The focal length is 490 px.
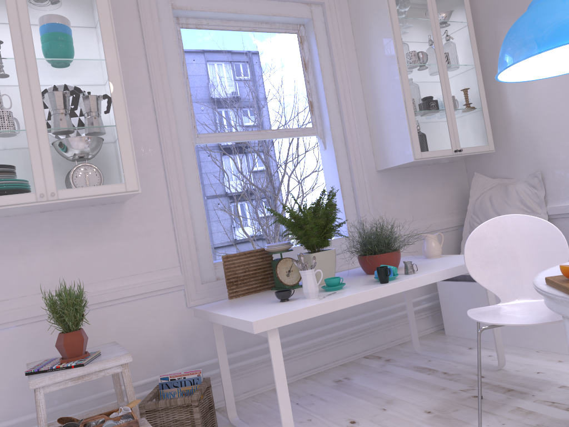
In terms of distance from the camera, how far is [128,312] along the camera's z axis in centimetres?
268

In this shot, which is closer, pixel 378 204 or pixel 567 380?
pixel 567 380

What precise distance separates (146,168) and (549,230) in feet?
6.85

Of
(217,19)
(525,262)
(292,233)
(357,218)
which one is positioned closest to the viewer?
(525,262)

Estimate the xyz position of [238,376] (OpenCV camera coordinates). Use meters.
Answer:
(-0.27, 0.97, 2.94)

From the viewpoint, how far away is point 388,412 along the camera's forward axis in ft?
7.73

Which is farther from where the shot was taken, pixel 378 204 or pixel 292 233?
pixel 378 204

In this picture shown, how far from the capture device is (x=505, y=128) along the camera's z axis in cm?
370

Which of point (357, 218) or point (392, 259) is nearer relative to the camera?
point (392, 259)

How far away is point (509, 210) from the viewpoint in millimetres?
3565

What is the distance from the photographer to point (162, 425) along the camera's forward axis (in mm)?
2249

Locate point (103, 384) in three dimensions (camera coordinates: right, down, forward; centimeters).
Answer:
(-95, 90, 259)

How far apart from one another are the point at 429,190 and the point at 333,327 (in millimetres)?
1370

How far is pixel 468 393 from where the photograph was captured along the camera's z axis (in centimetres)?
243

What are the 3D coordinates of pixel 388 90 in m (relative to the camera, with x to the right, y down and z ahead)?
(0.71, -0.84, 3.38)

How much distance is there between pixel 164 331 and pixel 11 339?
29.5 inches

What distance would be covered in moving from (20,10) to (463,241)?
323 cm

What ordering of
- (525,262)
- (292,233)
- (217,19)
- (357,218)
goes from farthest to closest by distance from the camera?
(357,218)
(217,19)
(292,233)
(525,262)

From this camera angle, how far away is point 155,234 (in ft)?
9.15

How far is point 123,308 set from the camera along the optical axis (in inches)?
105

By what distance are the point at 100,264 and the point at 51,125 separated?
0.79 metres

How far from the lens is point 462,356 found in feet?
9.79

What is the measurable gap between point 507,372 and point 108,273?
2191 mm
